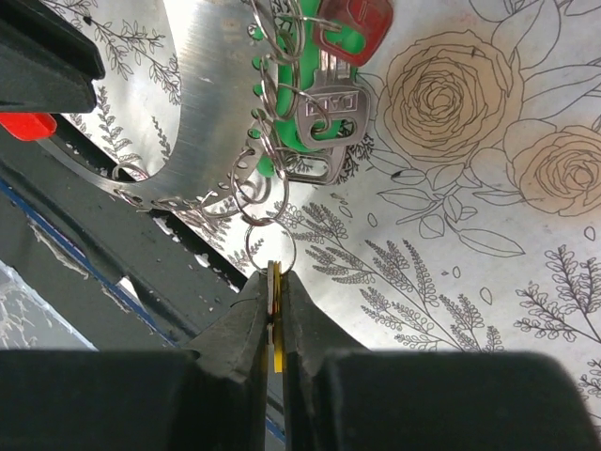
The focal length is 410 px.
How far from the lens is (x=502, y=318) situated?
0.147 meters

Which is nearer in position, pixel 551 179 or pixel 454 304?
pixel 551 179

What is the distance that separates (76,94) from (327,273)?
10.9cm

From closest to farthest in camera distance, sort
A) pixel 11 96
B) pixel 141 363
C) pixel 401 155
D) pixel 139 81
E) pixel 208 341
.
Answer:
1. pixel 141 363
2. pixel 208 341
3. pixel 11 96
4. pixel 401 155
5. pixel 139 81

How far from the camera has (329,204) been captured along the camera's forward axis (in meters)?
0.154

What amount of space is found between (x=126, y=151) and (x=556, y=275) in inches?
6.91

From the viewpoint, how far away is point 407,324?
16.2 cm

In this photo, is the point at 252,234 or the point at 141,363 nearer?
the point at 141,363

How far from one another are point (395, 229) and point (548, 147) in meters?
0.052

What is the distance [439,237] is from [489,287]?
25 millimetres

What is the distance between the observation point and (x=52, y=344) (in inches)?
10.74

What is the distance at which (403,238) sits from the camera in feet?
0.487

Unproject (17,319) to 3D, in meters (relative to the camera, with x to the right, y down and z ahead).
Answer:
(-0.204, 0.068, 0.278)

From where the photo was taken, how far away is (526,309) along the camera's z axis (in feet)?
0.468

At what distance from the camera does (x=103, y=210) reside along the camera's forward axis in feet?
0.661

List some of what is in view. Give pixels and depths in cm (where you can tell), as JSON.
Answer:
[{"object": "yellow key", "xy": [275, 315]}, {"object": "broad silver band", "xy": [200, 103]}, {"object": "small split ring", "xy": [266, 246]}, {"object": "silver key", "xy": [334, 114], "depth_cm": 12.8}, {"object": "red-headed key", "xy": [355, 17]}]

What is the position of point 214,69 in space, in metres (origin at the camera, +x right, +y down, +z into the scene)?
(-0.024, -0.044, 0.113)

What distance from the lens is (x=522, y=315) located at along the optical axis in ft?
0.471
